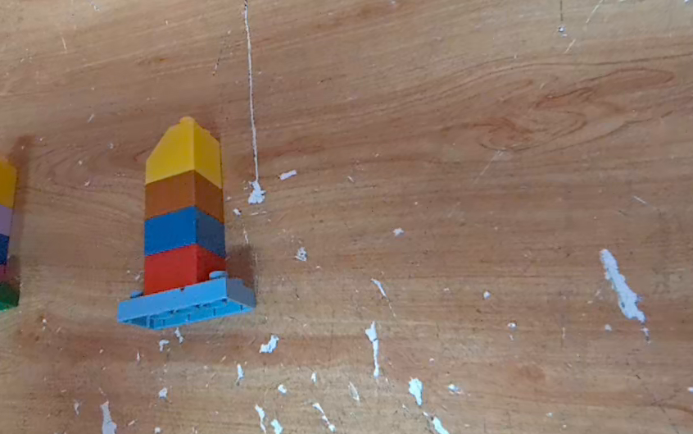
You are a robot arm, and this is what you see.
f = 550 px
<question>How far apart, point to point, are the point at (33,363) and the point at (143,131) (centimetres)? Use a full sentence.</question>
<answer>A string stretched from the point at (33,363) to the point at (143,131) would measure 15.1 centimetres.</answer>
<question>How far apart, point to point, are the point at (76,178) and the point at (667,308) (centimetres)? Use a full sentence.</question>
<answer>A string stretched from the point at (76,178) to the point at (667,308) would measure 33.6 centimetres.</answer>
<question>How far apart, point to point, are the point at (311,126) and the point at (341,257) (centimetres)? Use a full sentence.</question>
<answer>A string stretched from the point at (311,126) to the point at (341,257) would measure 7.4 centimetres.</answer>
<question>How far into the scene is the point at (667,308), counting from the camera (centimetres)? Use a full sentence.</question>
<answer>Measured from the camera, the point at (667,308) is 23.8 centimetres away.</answer>
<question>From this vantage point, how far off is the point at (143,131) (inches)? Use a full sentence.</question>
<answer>The z-distance from the camera to the point at (143,131) is 13.8 inches.</answer>
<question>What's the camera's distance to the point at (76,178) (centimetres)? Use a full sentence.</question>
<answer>Measured from the camera, the point at (76,178) is 35.7 centimetres away.</answer>
